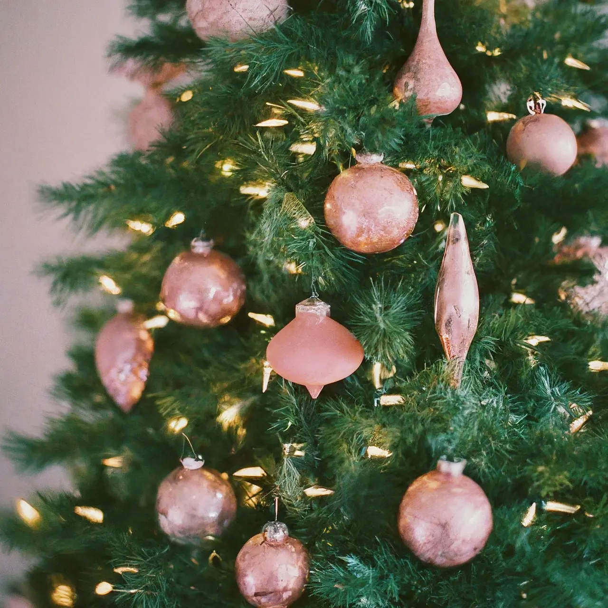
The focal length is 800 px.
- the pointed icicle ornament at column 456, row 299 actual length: 5.1 in
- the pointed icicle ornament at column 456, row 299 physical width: 1.3 in
